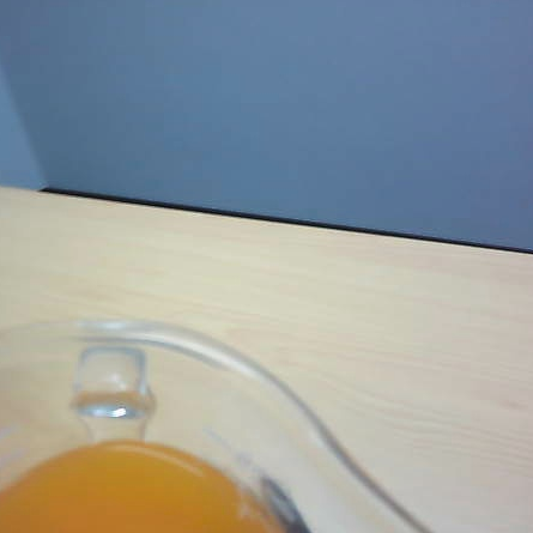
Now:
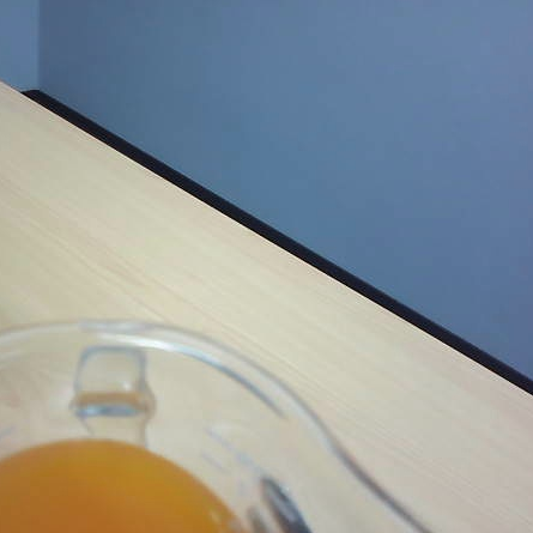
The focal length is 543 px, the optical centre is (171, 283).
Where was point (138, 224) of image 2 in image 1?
[99, 248]
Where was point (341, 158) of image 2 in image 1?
[331, 128]
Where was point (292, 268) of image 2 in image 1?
[254, 232]
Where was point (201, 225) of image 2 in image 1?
[160, 228]
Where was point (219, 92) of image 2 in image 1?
[196, 119]
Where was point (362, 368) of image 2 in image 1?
[335, 293]
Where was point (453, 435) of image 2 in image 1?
[443, 321]
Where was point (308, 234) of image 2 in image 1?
[332, 212]
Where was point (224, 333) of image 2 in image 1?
[191, 310]
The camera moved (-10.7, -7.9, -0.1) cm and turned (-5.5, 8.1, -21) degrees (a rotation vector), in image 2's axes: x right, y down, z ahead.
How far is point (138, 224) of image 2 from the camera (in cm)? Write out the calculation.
In image 1: (99, 248)
Lens distortion: small
With the camera's turn undone = (99, 248) rotated by (5.5, -8.1, 21) degrees = (47, 156)
Parallax in x = 47 - 138 = -91 px
Pixels from centre = 47 - 171 = -124 px
Depth = (focal length * move right - pixels from centre * move ahead) / parallax = (543 * (-10.7) - (-124) * (-0.1)) / (-91) = (-5810.1 - 12.4) / (-91) = -5822.5 / (-91) = 64.0 cm
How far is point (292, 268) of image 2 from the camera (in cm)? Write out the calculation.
In image 1: (254, 232)
Lens distortion: small
With the camera's turn undone = (254, 232) rotated by (5.5, -8.1, 21) degrees = (201, 200)
Parallax in x = 201 - 292 = -91 px
Pixels from centre = 201 - 171 = 30 px
Depth = (focal length * move right - pixels from centre * move ahead) / parallax = (543 * (-10.7) - 30 * (-0.1)) / (-91) = (-5810.1 - (-3)) / (-91) = -5807.1 / (-91) = 63.8 cm
